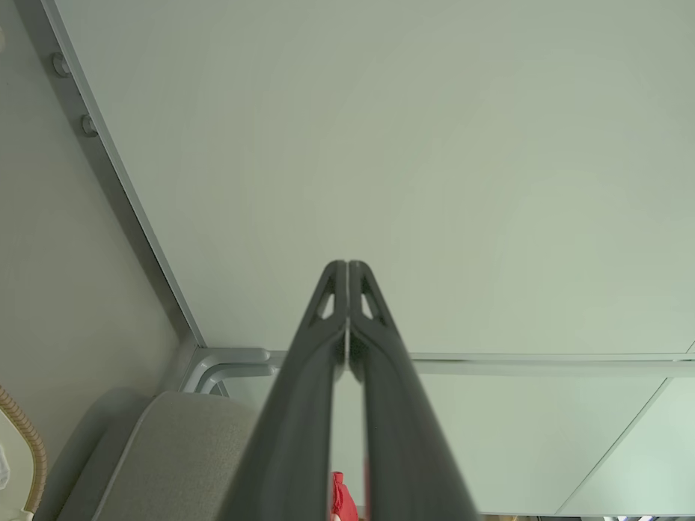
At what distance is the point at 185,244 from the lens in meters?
0.697

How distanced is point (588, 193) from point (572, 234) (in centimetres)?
7.8

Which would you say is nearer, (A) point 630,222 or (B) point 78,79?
(B) point 78,79

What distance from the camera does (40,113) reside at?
0.524 metres

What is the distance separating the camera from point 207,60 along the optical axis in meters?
0.492

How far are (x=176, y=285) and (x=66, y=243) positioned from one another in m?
0.229

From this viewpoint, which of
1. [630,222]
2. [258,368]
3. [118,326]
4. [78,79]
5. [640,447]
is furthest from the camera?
[640,447]

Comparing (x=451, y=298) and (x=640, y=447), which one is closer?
(x=451, y=298)

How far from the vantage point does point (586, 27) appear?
441mm

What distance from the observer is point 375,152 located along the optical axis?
565mm

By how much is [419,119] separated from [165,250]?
0.536 meters

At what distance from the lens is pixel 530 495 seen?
1.289 m

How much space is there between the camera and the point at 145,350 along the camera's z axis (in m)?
0.778

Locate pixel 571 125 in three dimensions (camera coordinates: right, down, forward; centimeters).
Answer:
(32.2, -19.5, 51.6)

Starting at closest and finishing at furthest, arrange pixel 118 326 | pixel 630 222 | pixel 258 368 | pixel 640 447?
pixel 630 222 < pixel 118 326 < pixel 258 368 < pixel 640 447

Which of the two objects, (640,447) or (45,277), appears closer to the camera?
(45,277)

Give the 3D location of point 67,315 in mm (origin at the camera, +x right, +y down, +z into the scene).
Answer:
(-464, 92, 577)

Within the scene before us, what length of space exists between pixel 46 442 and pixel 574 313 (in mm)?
973

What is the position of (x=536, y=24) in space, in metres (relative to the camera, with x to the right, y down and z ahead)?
(0.237, -0.297, 0.444)

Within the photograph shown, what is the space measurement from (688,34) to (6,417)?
90.0 centimetres

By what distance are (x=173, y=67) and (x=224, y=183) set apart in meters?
0.187

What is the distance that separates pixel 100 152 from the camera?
2.132ft

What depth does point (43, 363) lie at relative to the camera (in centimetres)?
53.0
